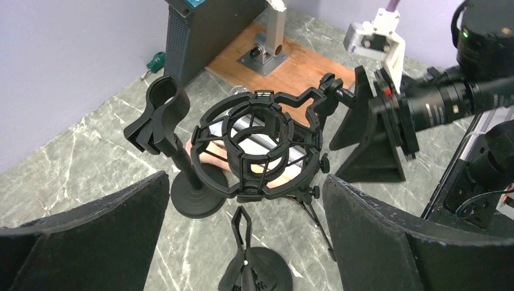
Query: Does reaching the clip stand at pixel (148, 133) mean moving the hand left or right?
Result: left
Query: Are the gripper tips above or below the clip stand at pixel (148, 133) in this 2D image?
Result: below
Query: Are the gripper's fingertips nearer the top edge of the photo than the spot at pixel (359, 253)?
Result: yes
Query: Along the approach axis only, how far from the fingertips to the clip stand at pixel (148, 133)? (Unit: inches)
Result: approx. 4.7 inches
